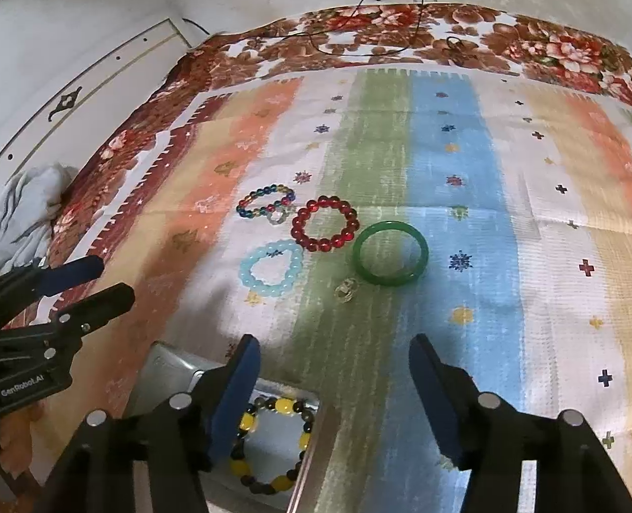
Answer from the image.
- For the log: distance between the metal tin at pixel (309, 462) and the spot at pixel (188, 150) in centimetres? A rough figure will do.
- About 54 centimeters.
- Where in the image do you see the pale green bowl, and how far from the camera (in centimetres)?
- No pale green bowl in view, so I can't say.
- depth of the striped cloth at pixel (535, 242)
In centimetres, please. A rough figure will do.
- About 25 centimeters.
